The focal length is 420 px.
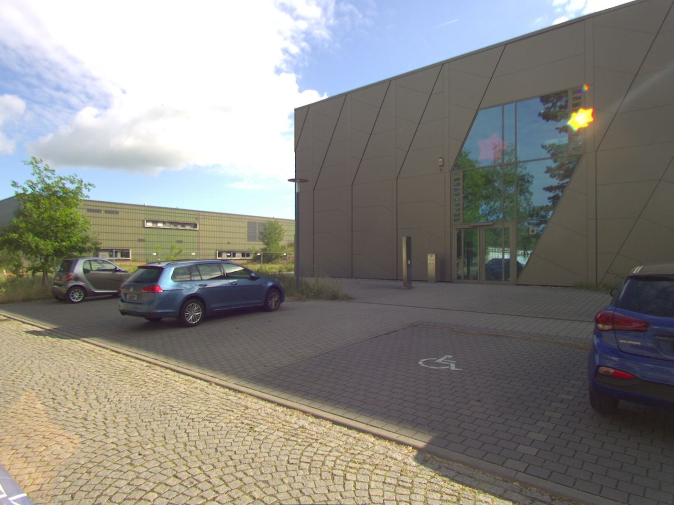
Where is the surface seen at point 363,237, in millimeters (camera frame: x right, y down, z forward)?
(1366, -784, 22127)

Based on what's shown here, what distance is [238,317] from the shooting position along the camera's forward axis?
10.6 m

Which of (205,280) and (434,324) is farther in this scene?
(205,280)

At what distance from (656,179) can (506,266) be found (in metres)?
5.66

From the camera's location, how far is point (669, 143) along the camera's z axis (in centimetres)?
1451

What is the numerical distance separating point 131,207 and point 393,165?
205 ft

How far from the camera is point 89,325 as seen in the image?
32.7ft

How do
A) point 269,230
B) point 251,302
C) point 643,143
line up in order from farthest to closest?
point 269,230
point 643,143
point 251,302

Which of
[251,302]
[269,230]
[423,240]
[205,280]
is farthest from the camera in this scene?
[269,230]

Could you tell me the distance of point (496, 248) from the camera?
58.8 feet

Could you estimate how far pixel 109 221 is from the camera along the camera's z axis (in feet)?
222

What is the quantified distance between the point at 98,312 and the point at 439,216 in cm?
1422

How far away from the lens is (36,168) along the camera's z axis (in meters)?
16.8

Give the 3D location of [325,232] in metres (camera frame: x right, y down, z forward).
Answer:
(-0.65, -1.09, 23.65)

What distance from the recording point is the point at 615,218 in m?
15.4

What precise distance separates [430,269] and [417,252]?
56.7 inches

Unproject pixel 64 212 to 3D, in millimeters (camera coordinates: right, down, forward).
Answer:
(-11236, -1589, 16790)

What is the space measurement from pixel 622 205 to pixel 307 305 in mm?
11676

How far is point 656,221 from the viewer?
14.7 m

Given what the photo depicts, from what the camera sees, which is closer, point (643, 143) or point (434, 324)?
point (434, 324)

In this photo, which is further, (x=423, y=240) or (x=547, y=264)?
(x=423, y=240)

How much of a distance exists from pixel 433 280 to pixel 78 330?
13954mm

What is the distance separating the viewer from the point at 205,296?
31.4 ft
